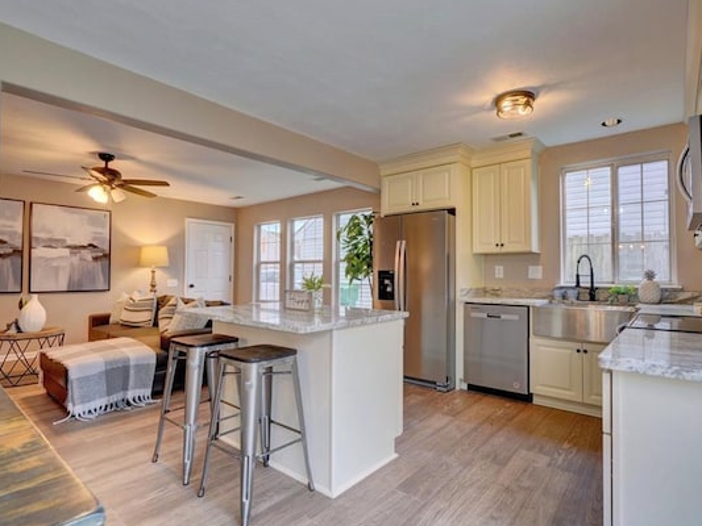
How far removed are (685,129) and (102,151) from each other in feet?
17.9

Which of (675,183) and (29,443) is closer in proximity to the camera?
(29,443)

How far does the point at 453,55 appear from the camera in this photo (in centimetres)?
219

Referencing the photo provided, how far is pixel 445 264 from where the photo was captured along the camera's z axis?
3724 mm

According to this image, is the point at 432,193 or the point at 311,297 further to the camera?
the point at 432,193

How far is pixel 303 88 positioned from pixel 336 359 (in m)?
1.82

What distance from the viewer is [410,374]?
3958 mm

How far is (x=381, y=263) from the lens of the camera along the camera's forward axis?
4220 millimetres

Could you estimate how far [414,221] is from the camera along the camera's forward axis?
156 inches

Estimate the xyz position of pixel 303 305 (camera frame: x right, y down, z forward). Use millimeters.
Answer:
(-299, 278, 2514)

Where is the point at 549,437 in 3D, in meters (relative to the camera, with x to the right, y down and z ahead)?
(1.40, 1.23, 2.60)

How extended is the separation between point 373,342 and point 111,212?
5.31 meters

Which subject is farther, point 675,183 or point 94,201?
point 94,201

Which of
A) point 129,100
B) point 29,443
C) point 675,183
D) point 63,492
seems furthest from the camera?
point 675,183

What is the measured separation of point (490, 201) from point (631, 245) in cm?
130

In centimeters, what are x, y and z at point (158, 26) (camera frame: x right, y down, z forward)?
(-98, -121, 205)

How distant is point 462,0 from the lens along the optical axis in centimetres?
175

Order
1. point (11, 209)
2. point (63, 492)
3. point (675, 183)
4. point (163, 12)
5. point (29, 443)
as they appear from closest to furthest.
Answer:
point (63, 492), point (29, 443), point (163, 12), point (675, 183), point (11, 209)

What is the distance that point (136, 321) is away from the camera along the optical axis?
4924 mm

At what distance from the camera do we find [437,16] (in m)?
1.87

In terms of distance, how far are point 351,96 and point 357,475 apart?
2.45m

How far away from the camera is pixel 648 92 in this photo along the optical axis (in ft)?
8.28

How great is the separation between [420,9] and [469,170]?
2280mm
